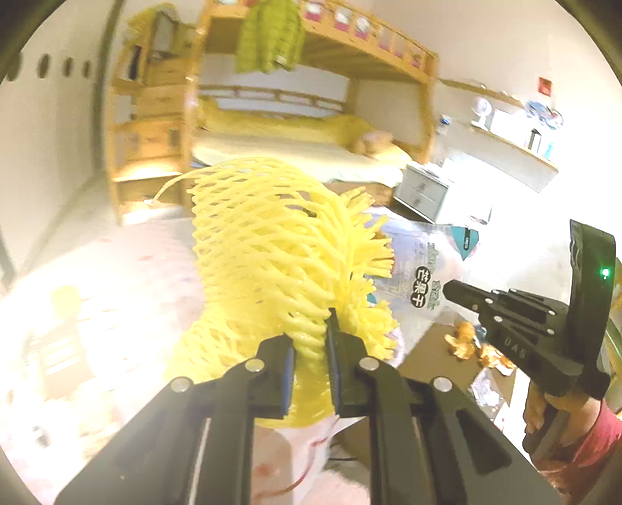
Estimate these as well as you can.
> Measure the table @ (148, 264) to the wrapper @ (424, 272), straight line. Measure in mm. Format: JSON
{"estimate_mm": 357}
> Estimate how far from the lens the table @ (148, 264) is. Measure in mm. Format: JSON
{"estimate_mm": 297}
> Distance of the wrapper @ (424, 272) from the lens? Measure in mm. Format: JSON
{"estimate_mm": 200}
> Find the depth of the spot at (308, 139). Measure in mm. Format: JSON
{"estimate_mm": 2182}
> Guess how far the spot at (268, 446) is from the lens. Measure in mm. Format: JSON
{"estimate_mm": 155}
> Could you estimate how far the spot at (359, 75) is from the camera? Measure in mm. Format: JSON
{"estimate_mm": 2191}
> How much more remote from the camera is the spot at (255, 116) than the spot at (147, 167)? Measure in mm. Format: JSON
{"estimate_mm": 974}
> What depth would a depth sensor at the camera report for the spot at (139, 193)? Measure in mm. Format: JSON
{"estimate_mm": 1118}
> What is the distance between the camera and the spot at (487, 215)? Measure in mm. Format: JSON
{"estimate_mm": 1459}
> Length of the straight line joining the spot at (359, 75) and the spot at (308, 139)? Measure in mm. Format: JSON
{"estimate_mm": 1188}
